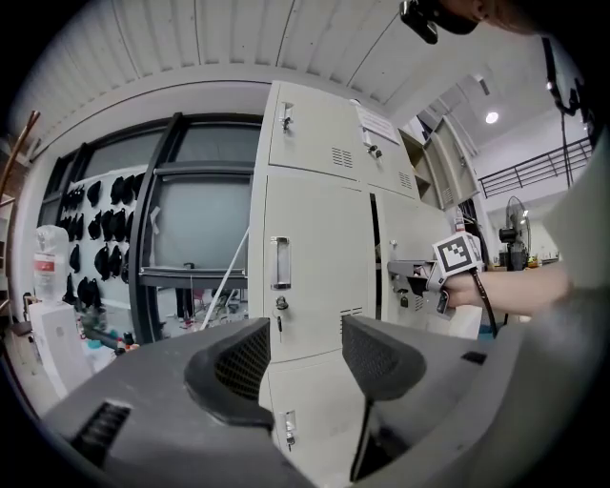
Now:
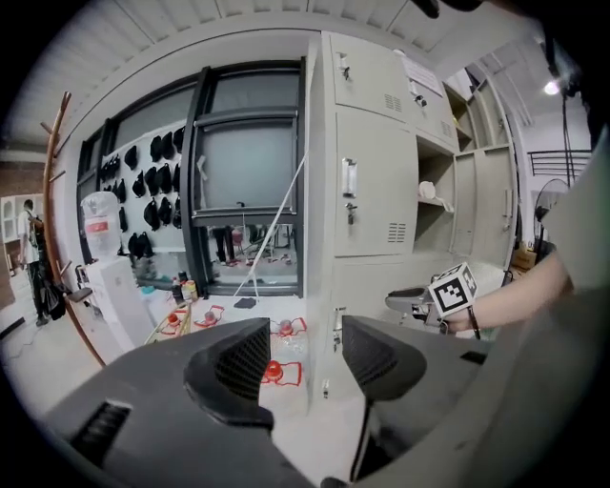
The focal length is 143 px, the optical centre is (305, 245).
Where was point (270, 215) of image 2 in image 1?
[218, 280]
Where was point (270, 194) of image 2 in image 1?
[220, 256]
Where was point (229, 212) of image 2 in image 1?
[176, 273]
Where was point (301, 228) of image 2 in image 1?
hidden
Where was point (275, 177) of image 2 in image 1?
[229, 237]
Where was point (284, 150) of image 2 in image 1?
[239, 208]
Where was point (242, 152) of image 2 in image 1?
[197, 207]
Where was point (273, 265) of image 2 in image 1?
hidden
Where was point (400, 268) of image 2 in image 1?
hidden
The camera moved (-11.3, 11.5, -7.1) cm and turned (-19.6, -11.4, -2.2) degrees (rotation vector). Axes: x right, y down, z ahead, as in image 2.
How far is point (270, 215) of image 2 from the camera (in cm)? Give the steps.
In image 1: (218, 280)
Lens distortion: too large to triangulate
Depth ≈ 104.7 cm
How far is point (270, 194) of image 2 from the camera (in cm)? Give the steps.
In image 1: (220, 256)
Lens distortion: too large to triangulate
Depth ≈ 106.7 cm
